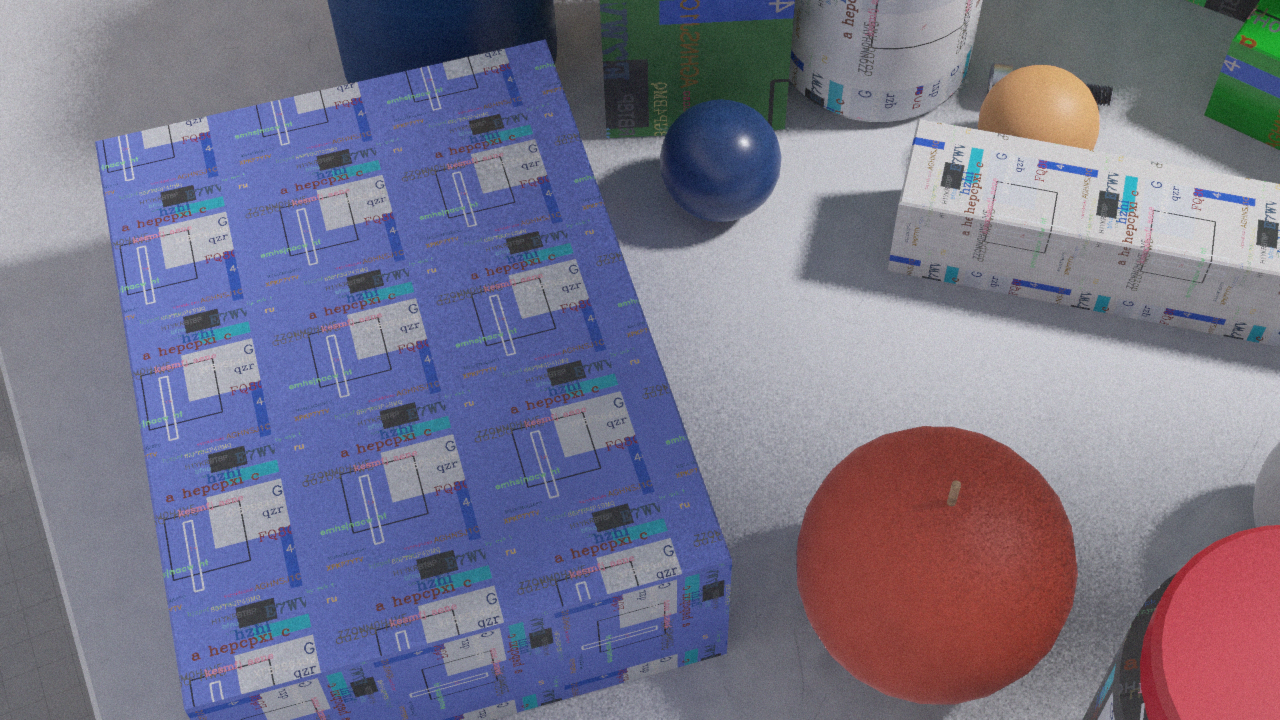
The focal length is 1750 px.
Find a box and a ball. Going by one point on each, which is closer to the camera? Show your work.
Box: pixel (404, 406), depth ≈ 51.8 cm
Ball: pixel (1042, 107), depth ≈ 61.0 cm
Comparison: 51.8 < 61.0
Closer: box
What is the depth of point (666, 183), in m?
0.62
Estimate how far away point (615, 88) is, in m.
0.64
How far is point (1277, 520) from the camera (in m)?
0.53
